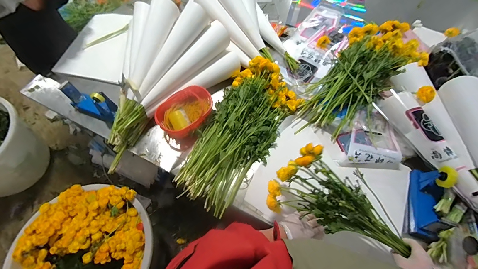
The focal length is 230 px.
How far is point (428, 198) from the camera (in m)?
0.642
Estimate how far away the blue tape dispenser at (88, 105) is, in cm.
85.1
